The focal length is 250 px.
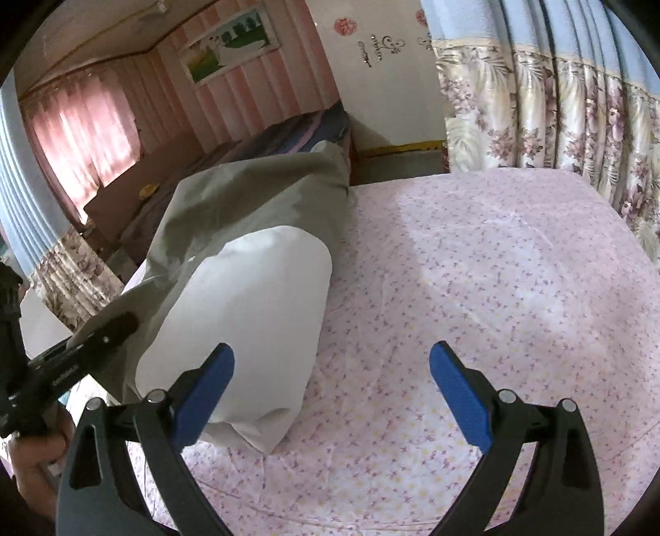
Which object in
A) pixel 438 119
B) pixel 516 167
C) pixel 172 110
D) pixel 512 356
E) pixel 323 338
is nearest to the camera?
pixel 512 356

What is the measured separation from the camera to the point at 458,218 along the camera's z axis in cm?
29.9

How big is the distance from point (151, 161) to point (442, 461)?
134.27 inches

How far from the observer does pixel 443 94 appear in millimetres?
364

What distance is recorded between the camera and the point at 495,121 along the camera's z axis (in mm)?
305

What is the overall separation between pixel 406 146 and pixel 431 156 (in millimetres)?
286

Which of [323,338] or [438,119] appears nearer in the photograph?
[323,338]

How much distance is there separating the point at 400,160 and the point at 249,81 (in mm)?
2109

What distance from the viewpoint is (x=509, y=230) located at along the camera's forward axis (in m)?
0.254

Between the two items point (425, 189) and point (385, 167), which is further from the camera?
point (385, 167)

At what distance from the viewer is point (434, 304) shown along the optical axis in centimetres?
22.5

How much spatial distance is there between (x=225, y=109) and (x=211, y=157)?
862mm

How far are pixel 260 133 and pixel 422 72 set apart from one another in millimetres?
1858

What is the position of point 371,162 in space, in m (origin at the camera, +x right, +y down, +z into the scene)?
(0.398, -1.049, 2.281)

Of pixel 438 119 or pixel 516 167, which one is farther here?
pixel 438 119

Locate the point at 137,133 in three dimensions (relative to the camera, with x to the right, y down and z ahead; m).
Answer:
(-2.270, -1.614, 2.000)

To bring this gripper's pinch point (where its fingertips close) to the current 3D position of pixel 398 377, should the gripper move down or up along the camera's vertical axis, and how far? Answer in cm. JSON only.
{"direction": "down", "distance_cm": 4.9}

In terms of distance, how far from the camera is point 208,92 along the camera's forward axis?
244.6 centimetres

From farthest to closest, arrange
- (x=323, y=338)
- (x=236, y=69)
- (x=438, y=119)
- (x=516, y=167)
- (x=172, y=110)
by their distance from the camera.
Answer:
(x=172, y=110) → (x=236, y=69) → (x=438, y=119) → (x=516, y=167) → (x=323, y=338)

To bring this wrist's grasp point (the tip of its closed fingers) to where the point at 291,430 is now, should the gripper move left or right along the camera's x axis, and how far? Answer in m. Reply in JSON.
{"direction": "left", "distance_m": 0.033}

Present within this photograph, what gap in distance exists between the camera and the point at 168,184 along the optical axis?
2.145 m

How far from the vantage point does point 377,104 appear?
2.004 metres

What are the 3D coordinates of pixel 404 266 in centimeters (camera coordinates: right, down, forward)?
(8.1, -0.5, 27.2)

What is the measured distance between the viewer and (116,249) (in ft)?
5.677

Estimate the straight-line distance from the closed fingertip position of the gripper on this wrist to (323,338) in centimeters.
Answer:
11.2

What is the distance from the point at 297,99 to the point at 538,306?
3.211m

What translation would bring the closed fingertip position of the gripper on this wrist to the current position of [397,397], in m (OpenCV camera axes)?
(0.051, 0.062, 0.046)
